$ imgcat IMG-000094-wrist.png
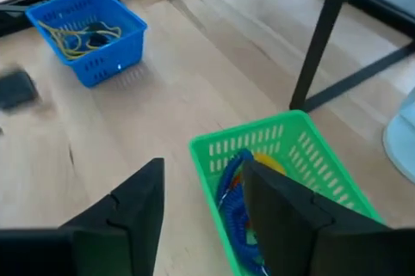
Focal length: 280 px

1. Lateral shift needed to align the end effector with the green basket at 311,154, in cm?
right by 10.8
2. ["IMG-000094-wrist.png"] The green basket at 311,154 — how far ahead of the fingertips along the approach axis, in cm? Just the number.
13.2
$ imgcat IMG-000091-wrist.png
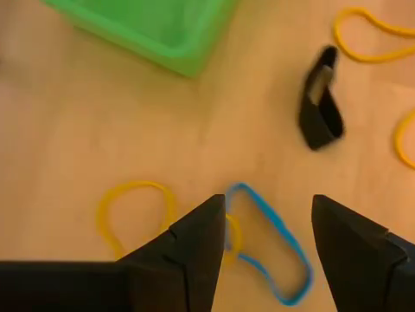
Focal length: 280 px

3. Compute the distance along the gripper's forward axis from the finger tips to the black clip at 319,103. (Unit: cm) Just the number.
6.8
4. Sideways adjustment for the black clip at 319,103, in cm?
right by 3.5
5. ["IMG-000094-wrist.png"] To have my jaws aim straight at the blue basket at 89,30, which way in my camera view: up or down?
up
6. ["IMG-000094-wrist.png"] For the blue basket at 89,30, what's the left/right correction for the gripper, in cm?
left by 15.2
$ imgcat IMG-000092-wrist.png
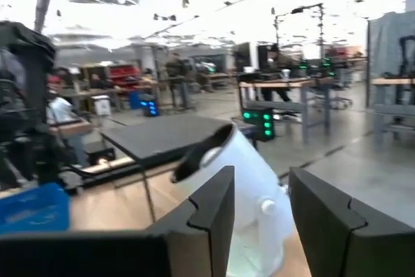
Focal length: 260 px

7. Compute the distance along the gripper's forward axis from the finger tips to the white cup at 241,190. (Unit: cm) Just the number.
15.4
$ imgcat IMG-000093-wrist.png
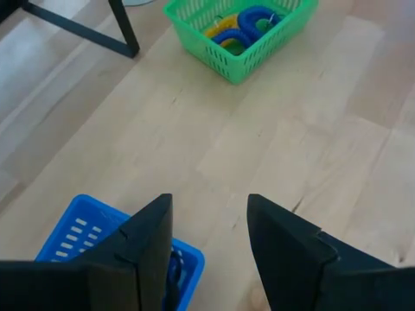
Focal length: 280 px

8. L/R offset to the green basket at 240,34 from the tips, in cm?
right by 5.0
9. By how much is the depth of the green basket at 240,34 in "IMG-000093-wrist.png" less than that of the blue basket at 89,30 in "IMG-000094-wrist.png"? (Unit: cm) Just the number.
13.4
